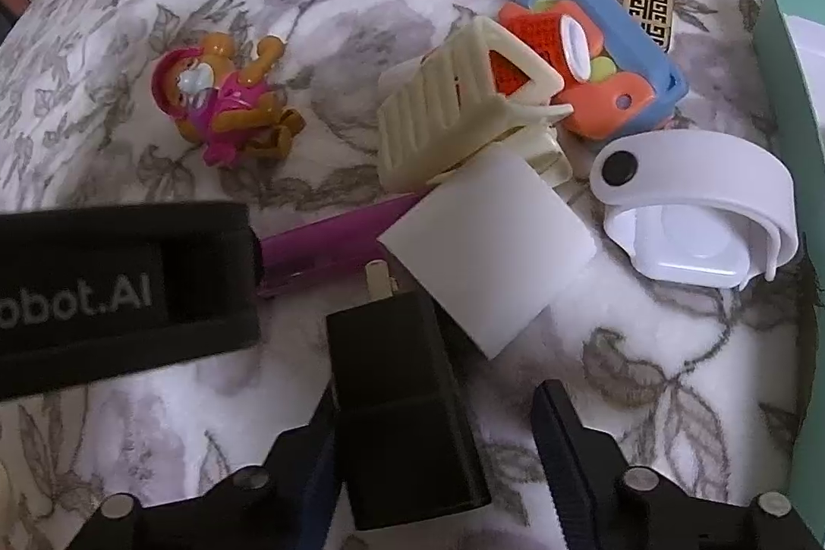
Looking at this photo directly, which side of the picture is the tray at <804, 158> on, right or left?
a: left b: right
b
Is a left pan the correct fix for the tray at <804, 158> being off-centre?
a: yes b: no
b
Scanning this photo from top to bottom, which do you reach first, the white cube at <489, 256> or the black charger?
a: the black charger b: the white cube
b
